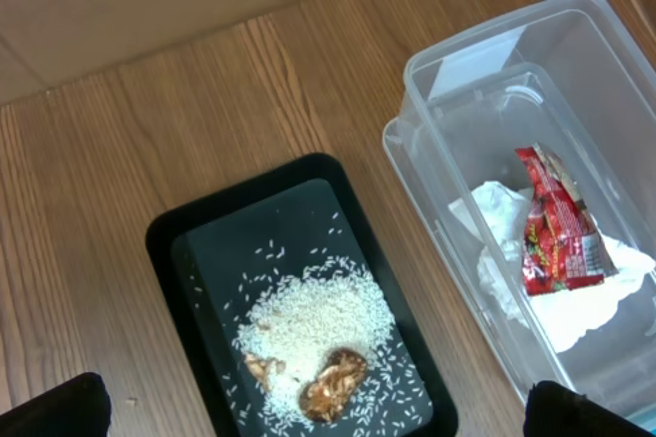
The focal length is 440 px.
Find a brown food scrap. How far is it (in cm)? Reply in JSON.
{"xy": [325, 397], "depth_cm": 38.0}
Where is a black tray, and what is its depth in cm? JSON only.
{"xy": [280, 208], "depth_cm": 42.3}
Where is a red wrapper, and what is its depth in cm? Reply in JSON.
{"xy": [567, 263], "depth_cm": 35.9}
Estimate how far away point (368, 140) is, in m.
0.44
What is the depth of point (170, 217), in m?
0.41
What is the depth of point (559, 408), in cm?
8.4
